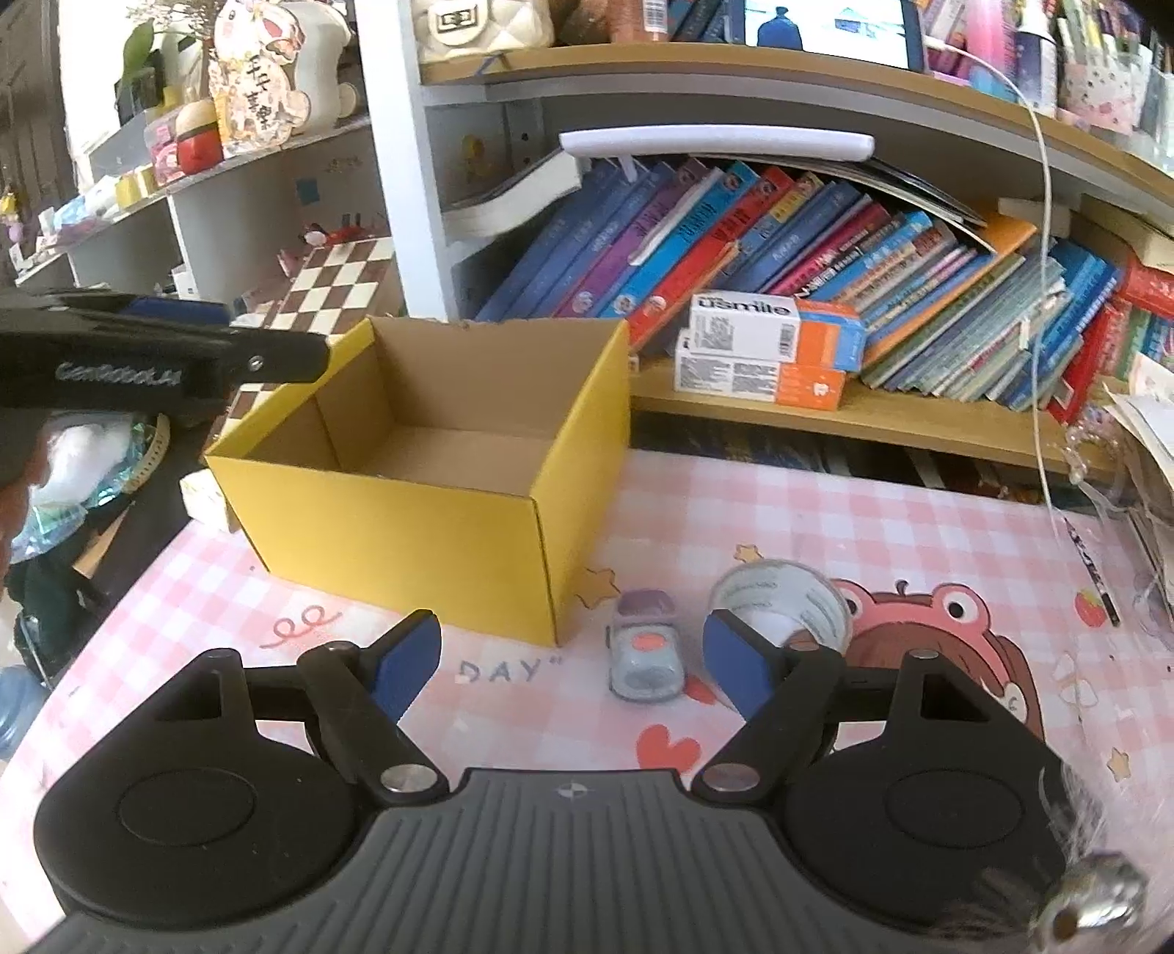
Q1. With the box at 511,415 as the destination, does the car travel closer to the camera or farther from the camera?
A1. farther

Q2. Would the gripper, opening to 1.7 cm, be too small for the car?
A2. yep

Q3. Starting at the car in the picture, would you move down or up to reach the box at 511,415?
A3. up

